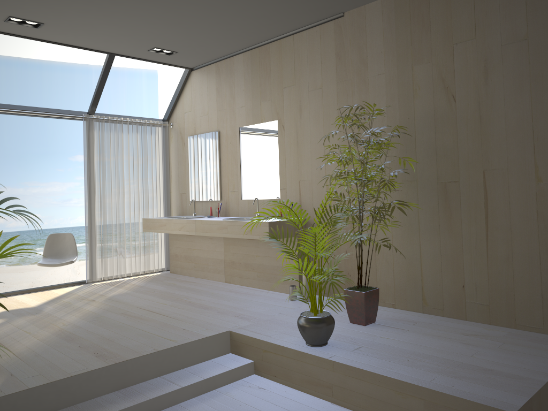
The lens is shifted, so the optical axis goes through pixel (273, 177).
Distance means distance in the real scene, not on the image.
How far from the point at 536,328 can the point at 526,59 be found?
1.91 m

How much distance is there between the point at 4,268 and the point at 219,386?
13508 millimetres

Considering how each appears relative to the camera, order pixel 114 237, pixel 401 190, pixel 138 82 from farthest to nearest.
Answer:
pixel 138 82
pixel 114 237
pixel 401 190

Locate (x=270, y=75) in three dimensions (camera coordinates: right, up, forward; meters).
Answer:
(-0.04, 1.13, 5.28)

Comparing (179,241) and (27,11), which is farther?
(179,241)

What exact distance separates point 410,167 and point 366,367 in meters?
1.85

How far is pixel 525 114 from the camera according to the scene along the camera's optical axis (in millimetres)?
3392

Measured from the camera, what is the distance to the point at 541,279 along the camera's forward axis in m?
3.32

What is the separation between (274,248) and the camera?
504cm

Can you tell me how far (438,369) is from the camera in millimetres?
2724

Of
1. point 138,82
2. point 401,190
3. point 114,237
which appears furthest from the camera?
point 138,82

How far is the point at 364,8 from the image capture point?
438 cm

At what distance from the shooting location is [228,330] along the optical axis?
3.65 m

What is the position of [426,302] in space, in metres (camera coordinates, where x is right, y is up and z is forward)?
(1.27, -1.04, 3.94)

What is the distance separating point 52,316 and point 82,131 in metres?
12.4

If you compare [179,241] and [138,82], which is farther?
[138,82]

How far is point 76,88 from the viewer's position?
50.9 feet

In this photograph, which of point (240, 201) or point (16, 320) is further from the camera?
point (240, 201)

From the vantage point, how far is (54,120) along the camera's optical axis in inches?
596

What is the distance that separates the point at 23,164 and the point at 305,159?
1263 centimetres

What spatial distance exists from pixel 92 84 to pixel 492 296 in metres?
14.9

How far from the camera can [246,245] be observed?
17.6ft

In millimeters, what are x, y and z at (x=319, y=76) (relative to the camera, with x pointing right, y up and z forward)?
(460, 1009, 4768)
